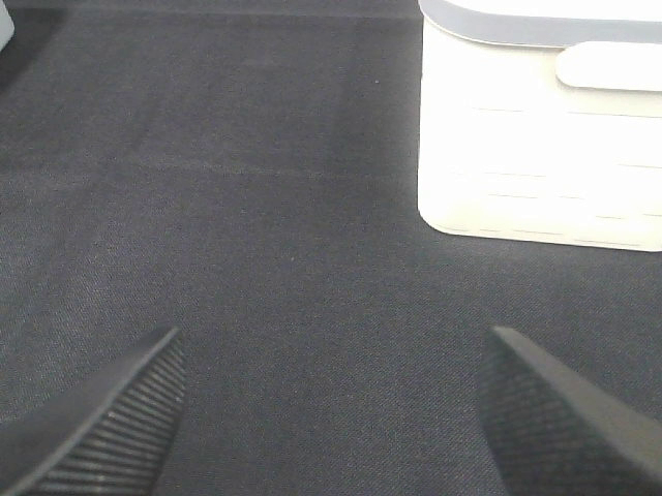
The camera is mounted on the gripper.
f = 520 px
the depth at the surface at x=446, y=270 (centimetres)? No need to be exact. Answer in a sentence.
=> Seen from the camera, the surface at x=446, y=270 lies at a depth of 42 cm.
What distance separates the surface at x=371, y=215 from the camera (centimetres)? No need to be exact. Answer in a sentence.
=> In this image, the depth of the surface at x=371, y=215 is roughly 45 cm.
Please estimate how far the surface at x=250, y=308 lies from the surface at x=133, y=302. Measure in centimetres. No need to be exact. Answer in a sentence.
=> As the crow flies, the surface at x=250, y=308 to the surface at x=133, y=302 is 9 cm.
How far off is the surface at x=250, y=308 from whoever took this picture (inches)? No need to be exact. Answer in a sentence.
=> Along the camera's viewing axis, the surface at x=250, y=308 is 16 in out.
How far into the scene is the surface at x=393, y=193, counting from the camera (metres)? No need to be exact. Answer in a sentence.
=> From the viewpoint of this photo, the surface at x=393, y=193 is 0.47 m away.
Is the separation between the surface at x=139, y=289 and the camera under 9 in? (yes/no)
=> no
